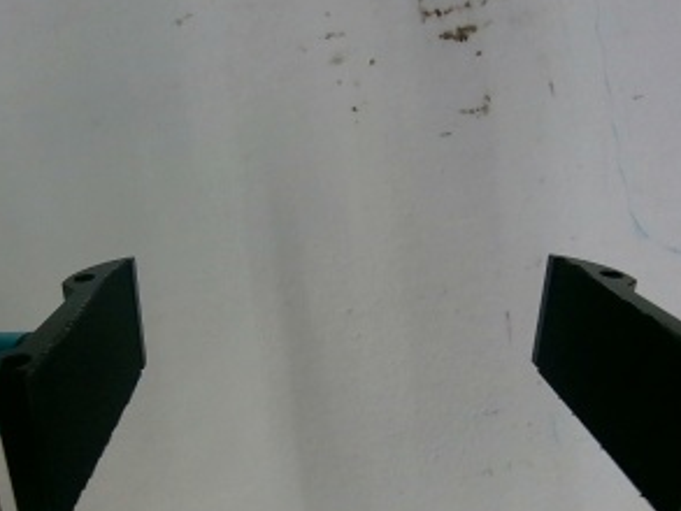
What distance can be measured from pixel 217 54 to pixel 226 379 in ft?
0.469

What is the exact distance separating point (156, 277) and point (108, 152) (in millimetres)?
58

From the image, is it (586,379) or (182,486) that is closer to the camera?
(586,379)

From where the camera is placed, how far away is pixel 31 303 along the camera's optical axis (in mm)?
208

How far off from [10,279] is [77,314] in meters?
0.169

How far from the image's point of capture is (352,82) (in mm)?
222

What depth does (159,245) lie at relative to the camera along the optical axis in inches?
8.43

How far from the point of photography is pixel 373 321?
0.752 feet

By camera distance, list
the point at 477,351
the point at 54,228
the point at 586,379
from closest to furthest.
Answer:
1. the point at 586,379
2. the point at 54,228
3. the point at 477,351

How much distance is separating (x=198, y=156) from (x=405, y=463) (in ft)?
0.547

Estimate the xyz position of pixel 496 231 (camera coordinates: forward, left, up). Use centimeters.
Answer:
(23.5, -6.9, 1.1)

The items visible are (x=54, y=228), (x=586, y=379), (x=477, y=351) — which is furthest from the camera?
(x=477, y=351)

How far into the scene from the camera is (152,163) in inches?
8.34

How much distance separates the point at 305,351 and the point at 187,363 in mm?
53

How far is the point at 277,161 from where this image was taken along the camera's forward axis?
219 mm

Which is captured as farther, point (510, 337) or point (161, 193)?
point (510, 337)

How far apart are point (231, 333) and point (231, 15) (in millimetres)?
139

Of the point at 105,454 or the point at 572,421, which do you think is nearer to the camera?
the point at 105,454

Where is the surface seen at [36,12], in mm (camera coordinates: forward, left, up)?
(202, 130, 104)

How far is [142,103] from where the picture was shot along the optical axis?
0.210 meters

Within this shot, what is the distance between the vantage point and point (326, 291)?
0.740ft

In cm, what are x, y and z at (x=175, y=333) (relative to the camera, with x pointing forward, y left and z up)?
(21.7, 7.3, -3.5)

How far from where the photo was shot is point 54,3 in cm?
20.3
